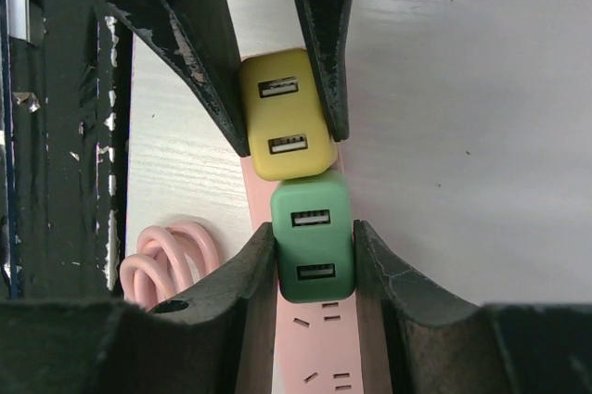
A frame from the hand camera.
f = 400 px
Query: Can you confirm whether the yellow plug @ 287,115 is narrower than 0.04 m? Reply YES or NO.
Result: YES.
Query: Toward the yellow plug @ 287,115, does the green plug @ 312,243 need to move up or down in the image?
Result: Up.
